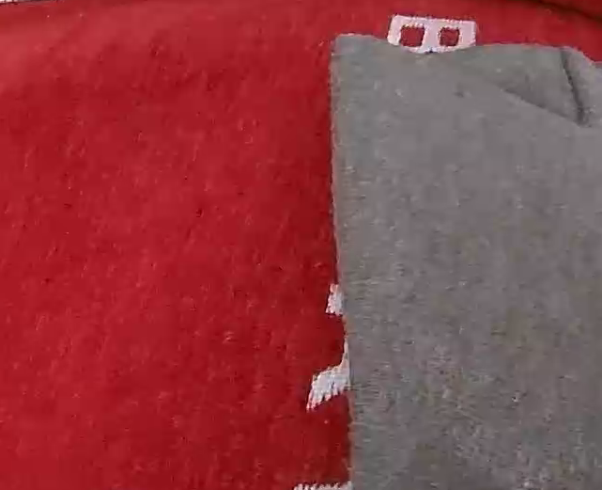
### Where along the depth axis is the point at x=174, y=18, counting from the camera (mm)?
Somewhere near 226 millimetres.

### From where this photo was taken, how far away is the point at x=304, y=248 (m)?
The point at x=304, y=248 sits about 0.163 metres away.

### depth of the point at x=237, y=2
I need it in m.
Looks like 0.228 metres.

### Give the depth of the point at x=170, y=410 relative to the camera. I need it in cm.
It's roughly 14.4 centimetres from the lens.

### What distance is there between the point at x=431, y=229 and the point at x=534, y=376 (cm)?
Roughly 4.4 centimetres.

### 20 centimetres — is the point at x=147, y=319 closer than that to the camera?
Yes.

